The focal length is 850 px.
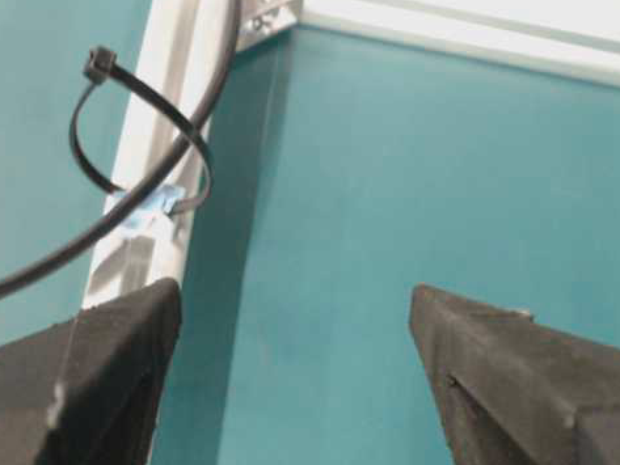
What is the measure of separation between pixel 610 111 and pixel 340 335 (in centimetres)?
16.5

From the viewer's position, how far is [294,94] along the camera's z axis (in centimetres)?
34.9

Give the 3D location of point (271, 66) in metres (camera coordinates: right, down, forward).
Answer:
(-0.016, -0.068, 0.353)

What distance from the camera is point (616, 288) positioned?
33.3cm

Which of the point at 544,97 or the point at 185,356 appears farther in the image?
the point at 544,97

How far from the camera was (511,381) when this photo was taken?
0.365ft

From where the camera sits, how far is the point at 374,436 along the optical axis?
0.29 m

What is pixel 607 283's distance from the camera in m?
0.33

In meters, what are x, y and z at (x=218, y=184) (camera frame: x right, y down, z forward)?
(-0.035, -0.018, 0.322)

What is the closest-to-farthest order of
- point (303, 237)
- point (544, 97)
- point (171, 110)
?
point (171, 110)
point (303, 237)
point (544, 97)

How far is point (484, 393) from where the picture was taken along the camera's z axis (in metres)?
0.12

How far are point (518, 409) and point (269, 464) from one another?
0.18m

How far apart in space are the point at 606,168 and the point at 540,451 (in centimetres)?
28.0

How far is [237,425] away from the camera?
28.0 centimetres

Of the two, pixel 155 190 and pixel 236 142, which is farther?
pixel 236 142

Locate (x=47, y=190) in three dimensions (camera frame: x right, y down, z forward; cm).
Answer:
(-9.5, -1.5, 30.6)

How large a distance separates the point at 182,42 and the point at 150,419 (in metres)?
0.21

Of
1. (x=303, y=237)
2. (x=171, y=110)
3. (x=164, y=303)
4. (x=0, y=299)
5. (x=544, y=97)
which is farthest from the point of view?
(x=544, y=97)

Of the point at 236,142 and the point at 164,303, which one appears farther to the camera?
the point at 236,142

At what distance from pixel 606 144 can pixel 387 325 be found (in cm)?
13.3

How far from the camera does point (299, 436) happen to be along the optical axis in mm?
282

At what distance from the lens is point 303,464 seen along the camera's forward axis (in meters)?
0.28

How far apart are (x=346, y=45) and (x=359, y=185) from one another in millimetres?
69
